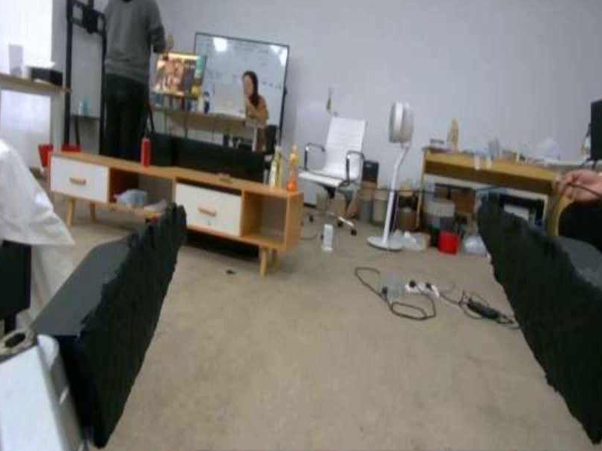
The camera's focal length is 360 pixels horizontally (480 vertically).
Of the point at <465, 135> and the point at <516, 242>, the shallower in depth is the point at <516, 242>.
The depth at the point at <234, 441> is 0.92 m.
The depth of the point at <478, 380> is 1.38 m.
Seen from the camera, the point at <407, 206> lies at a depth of 3.67 m.
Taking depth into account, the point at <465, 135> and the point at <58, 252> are 4.13 m apart.
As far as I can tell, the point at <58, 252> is 0.95 m from the camera.
